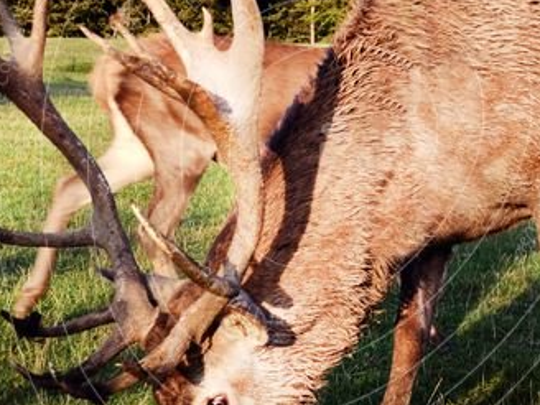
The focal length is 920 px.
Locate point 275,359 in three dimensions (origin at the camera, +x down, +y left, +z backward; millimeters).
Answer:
(574, -24, -3356)

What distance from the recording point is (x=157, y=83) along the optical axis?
2982 millimetres

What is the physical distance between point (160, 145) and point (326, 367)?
300 cm

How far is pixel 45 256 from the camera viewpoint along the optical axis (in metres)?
5.42

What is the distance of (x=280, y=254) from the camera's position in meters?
3.37

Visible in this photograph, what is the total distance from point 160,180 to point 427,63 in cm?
282

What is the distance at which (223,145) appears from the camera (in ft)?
10.6

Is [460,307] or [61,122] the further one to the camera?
[460,307]

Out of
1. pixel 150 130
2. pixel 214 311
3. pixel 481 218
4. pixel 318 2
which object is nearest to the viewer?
pixel 214 311

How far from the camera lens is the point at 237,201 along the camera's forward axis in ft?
10.8

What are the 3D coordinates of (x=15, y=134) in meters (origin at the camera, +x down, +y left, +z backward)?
(-0.74, 2.73, -10.09)

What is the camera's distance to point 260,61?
320cm

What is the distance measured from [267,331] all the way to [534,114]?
145 cm

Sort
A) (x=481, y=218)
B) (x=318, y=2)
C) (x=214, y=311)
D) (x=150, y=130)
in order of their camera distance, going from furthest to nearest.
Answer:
(x=150, y=130), (x=318, y=2), (x=481, y=218), (x=214, y=311)

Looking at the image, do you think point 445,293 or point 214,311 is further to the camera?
point 445,293

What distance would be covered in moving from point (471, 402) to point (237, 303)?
6.92 feet

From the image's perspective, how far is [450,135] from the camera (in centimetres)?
358

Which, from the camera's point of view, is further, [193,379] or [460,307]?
[460,307]

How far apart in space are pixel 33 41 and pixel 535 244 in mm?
6143

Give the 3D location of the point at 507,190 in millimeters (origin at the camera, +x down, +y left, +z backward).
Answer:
(-51, -983, -3722)

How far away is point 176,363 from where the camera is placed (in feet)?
10.4

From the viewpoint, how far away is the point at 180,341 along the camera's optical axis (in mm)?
3147

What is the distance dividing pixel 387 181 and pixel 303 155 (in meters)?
0.34
